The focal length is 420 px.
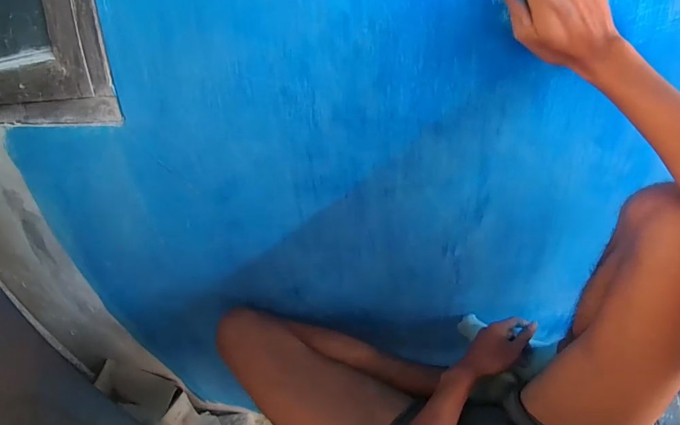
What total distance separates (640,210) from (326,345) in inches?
18.05

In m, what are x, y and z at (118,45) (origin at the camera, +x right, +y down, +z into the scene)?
(-0.275, -0.185, 0.422)

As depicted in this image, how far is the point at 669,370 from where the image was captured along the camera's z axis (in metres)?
0.269

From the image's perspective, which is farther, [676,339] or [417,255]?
[417,255]

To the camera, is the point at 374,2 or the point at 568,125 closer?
the point at 374,2

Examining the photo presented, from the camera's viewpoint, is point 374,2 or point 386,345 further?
point 386,345

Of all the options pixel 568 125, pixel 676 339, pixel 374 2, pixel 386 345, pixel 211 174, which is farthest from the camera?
pixel 386 345

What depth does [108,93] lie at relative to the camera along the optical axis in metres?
0.473

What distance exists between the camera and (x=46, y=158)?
566 millimetres

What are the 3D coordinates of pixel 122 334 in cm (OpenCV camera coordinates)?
(-56.2, 31.9, 93.4)

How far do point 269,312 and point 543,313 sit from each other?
1.518 feet

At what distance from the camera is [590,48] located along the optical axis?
290 millimetres

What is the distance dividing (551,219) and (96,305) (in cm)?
97.0

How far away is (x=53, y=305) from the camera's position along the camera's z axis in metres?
0.938

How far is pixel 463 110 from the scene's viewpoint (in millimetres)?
409

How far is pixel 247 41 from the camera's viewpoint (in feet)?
1.300

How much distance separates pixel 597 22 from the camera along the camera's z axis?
0.931ft

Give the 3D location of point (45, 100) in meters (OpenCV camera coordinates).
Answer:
(-0.446, -0.142, 0.489)

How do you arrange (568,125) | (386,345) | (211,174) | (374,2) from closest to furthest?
(374,2), (568,125), (211,174), (386,345)

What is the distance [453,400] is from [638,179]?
14.42 inches

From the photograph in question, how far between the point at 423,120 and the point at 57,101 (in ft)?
1.679

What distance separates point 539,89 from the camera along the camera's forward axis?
14.76 inches

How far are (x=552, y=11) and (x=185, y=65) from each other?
37.8 cm
